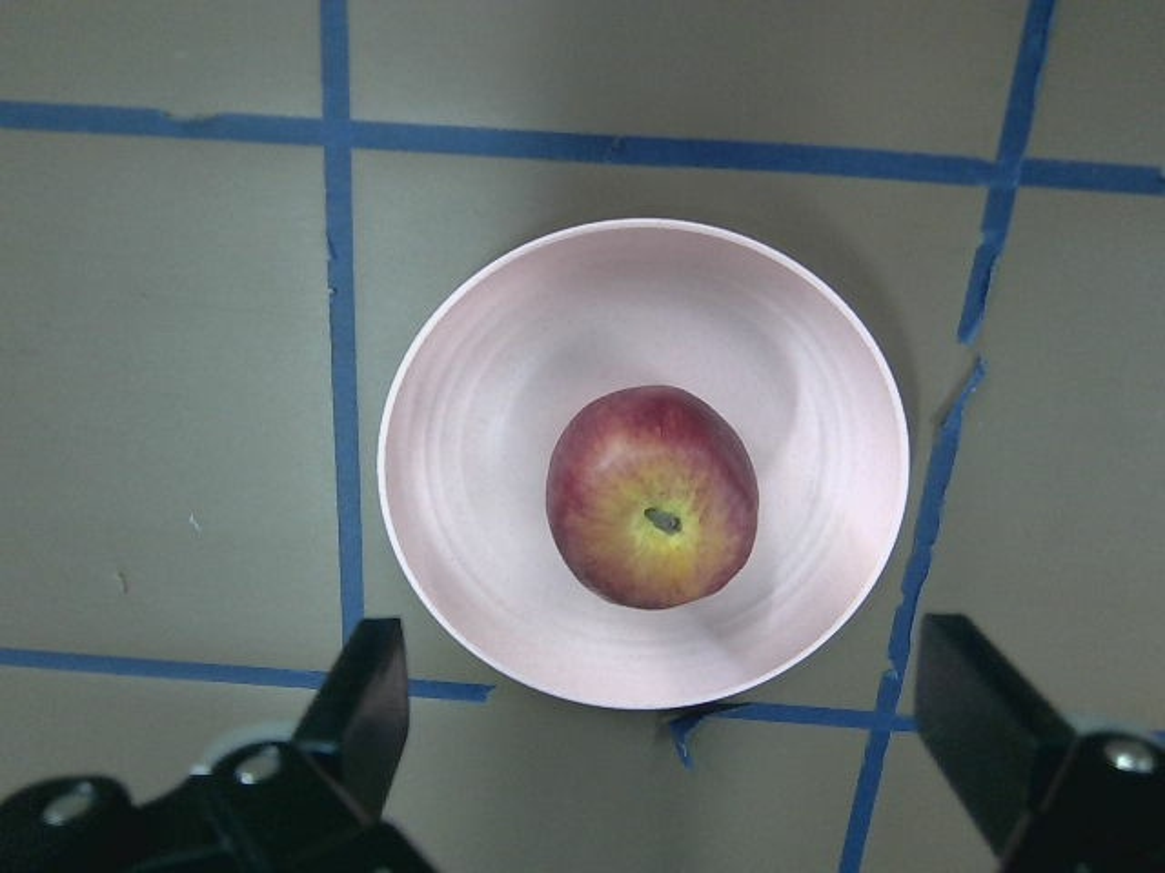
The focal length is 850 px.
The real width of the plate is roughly 19.5 cm.
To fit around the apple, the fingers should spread 7.0 cm.
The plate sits 31.6 cm from the camera.
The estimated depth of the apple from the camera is 26.9 cm.
